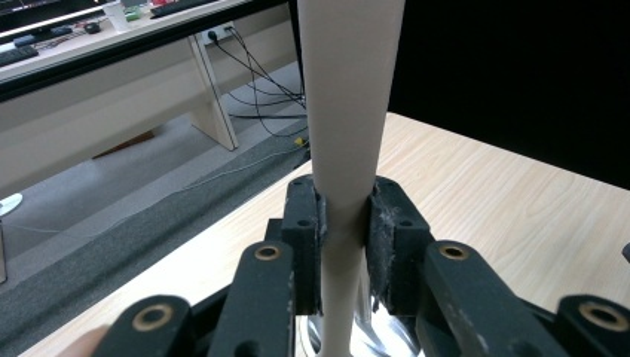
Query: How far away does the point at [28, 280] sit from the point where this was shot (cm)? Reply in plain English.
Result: Seen from the camera, the point at [28, 280] lies at a depth of 133.9 centimeters.
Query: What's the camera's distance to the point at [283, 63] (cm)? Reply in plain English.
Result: The point at [283, 63] is at a depth of 186.9 centimeters.
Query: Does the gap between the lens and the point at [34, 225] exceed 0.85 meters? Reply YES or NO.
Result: YES
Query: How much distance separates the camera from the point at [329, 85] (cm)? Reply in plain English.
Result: The camera is separated from the point at [329, 85] by 7.1 centimeters.
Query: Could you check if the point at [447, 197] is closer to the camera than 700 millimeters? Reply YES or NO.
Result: YES
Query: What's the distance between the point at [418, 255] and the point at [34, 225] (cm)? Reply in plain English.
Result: The point at [418, 255] and the point at [34, 225] are 210.1 centimeters apart.
